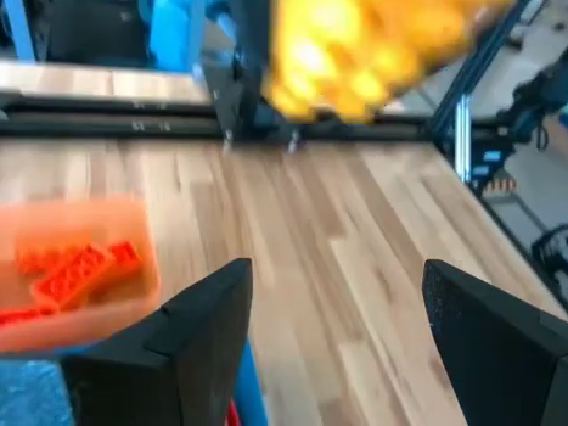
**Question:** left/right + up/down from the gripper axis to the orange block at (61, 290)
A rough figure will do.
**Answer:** Shift 23 centimeters to the left and 13 centimeters down.

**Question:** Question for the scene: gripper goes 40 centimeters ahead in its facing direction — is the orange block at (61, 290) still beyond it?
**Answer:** No

